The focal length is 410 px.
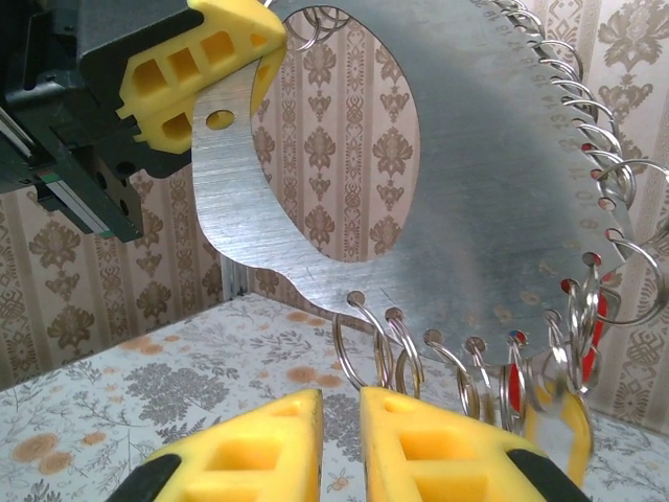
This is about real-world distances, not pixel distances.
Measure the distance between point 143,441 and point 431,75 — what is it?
470mm

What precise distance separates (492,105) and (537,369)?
78mm

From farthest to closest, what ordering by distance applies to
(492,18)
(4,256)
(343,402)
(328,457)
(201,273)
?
(201,273), (4,256), (343,402), (328,457), (492,18)

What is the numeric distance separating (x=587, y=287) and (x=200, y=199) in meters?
0.099

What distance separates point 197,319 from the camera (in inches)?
28.46

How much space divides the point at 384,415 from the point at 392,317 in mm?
24

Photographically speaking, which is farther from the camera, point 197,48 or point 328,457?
point 328,457

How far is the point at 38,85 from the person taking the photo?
4.26 inches

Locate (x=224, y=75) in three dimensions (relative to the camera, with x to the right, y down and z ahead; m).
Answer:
(-0.038, -0.058, 0.136)

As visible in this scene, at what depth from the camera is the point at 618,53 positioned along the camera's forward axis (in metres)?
0.435

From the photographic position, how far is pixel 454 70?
0.132 m

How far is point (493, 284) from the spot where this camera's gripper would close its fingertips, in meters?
0.045

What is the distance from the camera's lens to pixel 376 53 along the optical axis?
0.605m

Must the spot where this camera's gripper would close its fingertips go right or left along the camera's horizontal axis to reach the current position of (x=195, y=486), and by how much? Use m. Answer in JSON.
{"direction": "left", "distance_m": 0.021}

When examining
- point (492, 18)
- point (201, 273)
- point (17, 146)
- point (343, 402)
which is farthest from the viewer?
point (201, 273)

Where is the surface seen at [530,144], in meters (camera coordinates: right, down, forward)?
(0.054, -0.030, 0.114)

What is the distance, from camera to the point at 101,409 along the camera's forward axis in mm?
488

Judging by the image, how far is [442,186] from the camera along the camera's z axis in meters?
0.110

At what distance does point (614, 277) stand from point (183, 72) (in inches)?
20.68

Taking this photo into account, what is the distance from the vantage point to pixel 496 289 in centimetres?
9.4

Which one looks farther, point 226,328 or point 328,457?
point 226,328

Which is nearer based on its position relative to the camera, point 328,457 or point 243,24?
point 243,24

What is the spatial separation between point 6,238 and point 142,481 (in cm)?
67.1

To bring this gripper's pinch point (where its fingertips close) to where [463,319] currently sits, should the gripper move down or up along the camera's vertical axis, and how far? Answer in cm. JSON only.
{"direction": "up", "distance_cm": 2.0}

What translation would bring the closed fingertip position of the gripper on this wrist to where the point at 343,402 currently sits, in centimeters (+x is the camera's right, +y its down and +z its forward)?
(0.6, 15.3, 41.6)

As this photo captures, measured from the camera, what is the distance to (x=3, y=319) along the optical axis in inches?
22.75

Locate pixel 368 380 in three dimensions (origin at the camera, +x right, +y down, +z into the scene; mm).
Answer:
(42, 176, 554)
